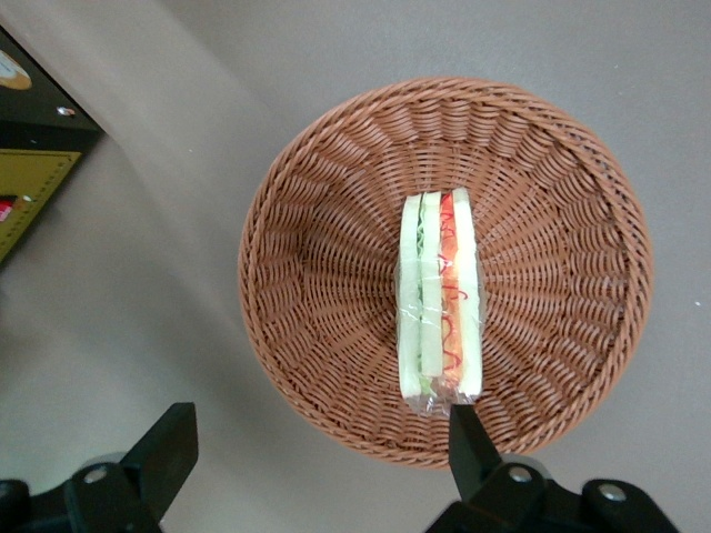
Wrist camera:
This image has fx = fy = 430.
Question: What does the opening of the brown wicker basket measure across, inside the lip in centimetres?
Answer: Around 27 cm

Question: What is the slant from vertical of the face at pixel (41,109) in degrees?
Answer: Around 0 degrees

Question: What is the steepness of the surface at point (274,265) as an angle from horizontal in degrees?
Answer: Around 61 degrees

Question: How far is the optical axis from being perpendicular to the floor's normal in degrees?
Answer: Around 75 degrees

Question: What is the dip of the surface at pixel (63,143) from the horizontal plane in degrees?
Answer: Around 88 degrees

